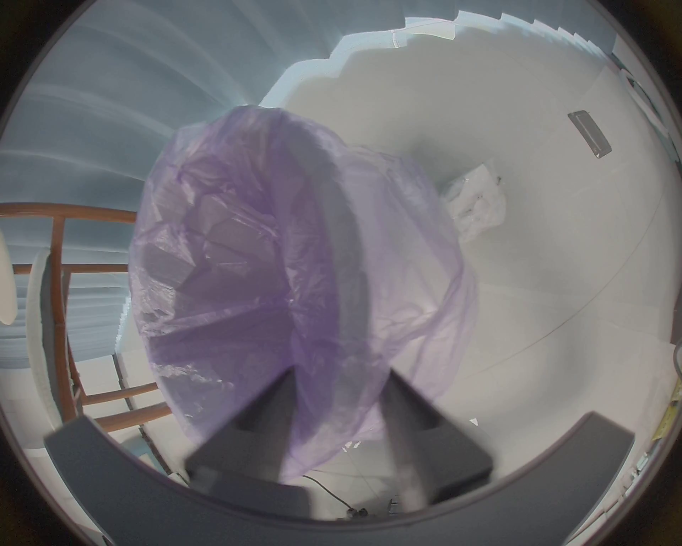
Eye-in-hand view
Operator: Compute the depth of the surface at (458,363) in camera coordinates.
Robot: Approx. 23.9 centimeters
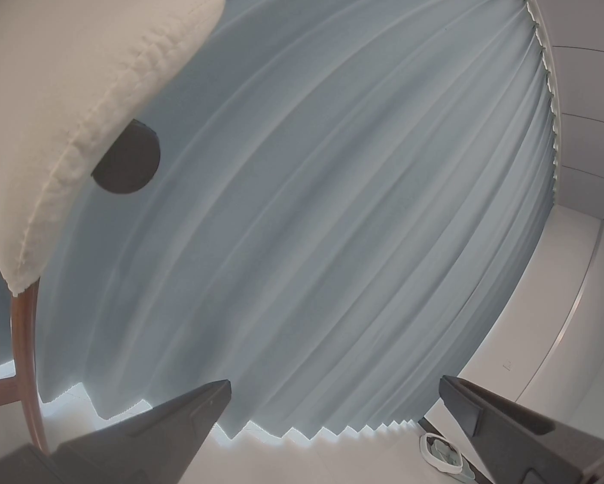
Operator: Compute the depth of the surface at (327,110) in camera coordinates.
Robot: Approx. 45.6 centimeters
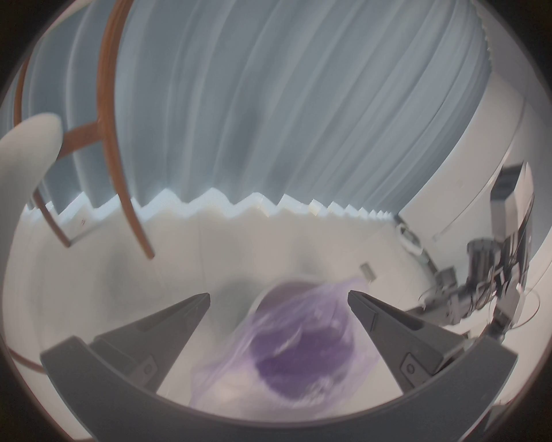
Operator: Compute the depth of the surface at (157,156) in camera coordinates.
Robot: Approx. 40.0 centimeters
